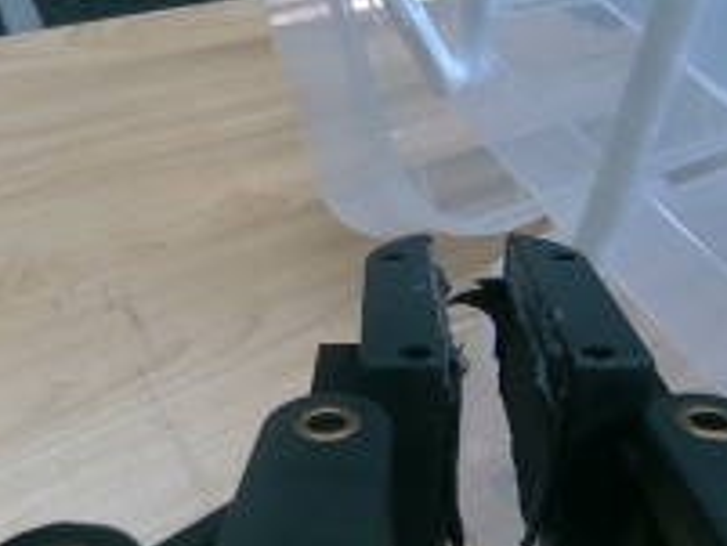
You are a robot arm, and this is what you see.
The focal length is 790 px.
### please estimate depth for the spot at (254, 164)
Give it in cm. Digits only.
41.4

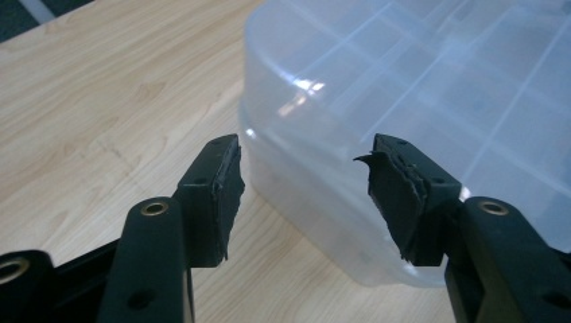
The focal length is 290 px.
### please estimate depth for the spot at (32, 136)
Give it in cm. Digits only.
30.7

